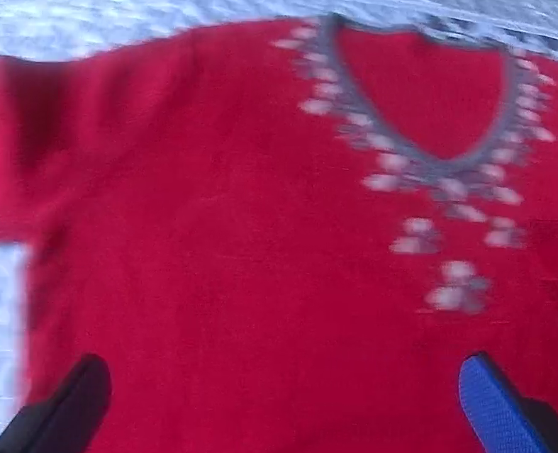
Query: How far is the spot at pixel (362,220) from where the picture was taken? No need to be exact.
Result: 22 centimetres.
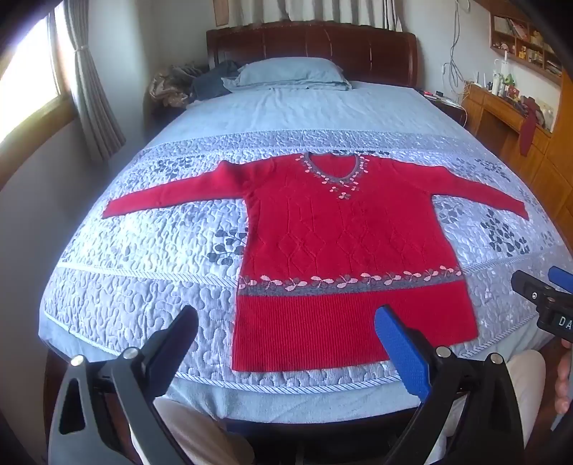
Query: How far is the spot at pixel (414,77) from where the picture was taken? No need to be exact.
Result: 129 centimetres.
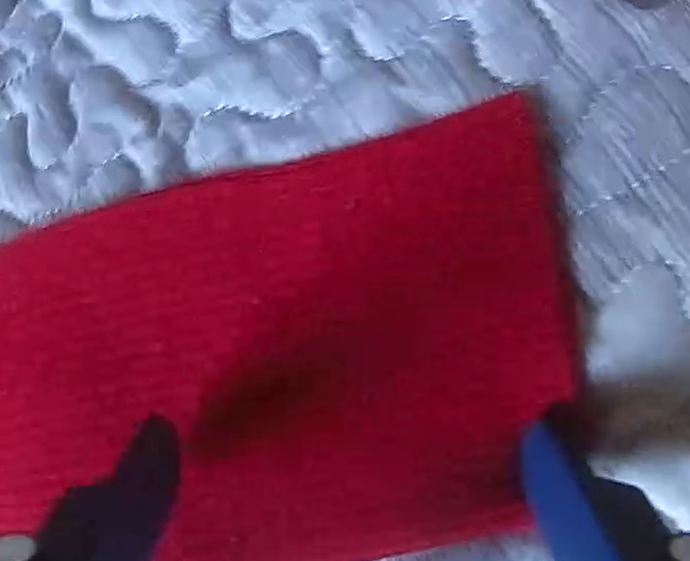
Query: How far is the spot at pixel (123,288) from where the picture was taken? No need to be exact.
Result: 14 centimetres.
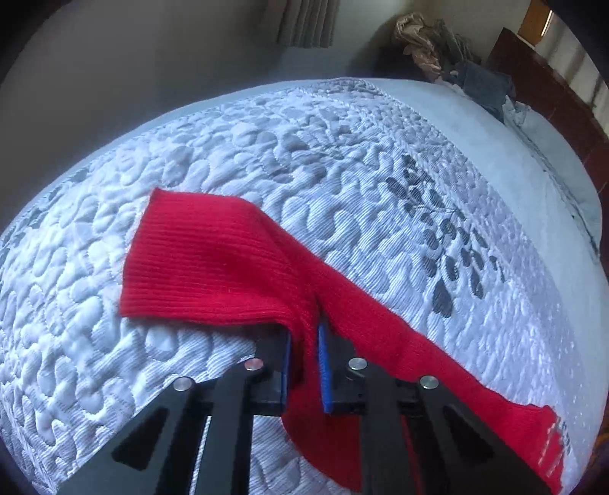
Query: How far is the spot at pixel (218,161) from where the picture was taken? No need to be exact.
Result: 18 centimetres.
